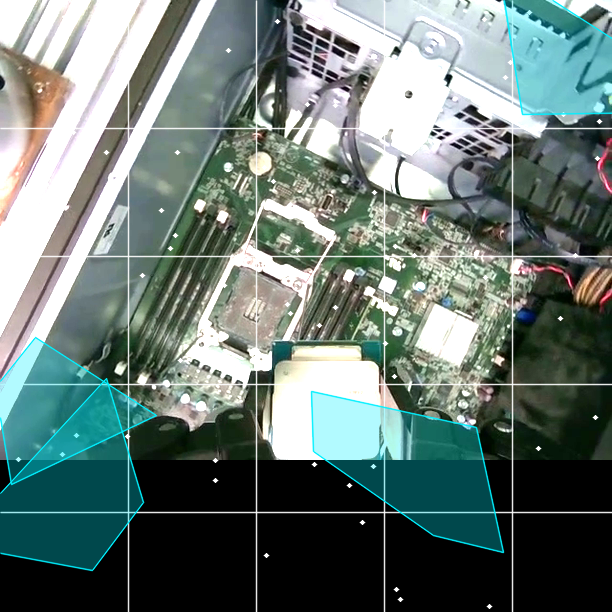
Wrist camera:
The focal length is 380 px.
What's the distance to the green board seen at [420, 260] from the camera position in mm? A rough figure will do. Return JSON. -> {"estimate_mm": 334}
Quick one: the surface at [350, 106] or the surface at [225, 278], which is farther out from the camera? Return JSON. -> {"estimate": "surface at [225, 278]"}
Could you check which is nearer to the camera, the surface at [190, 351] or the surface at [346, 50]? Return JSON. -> {"estimate": "surface at [346, 50]"}
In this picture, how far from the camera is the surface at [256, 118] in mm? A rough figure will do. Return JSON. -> {"estimate_mm": 345}
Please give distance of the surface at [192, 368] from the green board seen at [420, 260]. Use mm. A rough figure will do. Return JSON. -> {"estimate_mm": 216}
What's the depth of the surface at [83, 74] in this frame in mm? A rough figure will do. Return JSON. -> {"estimate_mm": 339}
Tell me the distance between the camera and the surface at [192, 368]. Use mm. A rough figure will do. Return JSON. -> {"estimate_mm": 318}
